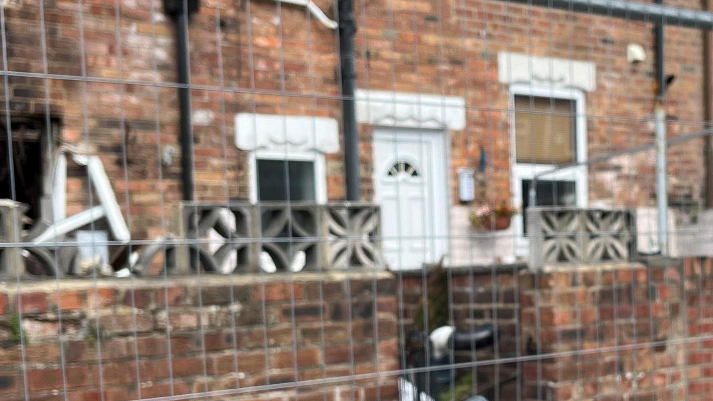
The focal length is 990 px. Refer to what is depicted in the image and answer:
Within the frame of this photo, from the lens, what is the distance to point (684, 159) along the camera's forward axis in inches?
436

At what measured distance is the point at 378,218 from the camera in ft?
13.6

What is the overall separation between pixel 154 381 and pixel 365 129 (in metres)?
5.53

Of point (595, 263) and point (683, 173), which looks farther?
point (683, 173)

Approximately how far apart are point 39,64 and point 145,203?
1.31 m

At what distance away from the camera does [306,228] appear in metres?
4.02

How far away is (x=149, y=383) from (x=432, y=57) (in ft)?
18.8

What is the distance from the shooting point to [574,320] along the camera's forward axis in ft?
15.1

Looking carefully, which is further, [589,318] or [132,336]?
[589,318]

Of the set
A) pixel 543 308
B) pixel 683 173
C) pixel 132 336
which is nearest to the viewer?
pixel 132 336

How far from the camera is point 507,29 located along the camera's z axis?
4.75m

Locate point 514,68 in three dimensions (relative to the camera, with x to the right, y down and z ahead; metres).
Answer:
(1.13, -0.94, 7.02)

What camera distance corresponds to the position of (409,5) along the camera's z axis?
9.44 m

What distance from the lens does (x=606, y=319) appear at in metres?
4.62

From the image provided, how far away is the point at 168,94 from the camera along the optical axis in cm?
822

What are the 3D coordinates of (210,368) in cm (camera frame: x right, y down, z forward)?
(-55, 65, 388)

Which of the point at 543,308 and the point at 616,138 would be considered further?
the point at 616,138

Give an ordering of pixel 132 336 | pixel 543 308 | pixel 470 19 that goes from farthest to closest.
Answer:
pixel 470 19
pixel 543 308
pixel 132 336

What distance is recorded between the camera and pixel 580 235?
4.67 meters

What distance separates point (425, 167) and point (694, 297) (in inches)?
77.6

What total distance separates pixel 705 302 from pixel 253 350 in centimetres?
238

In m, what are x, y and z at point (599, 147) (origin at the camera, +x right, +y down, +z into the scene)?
(2.40, -0.54, 9.62)

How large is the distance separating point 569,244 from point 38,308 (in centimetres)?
234
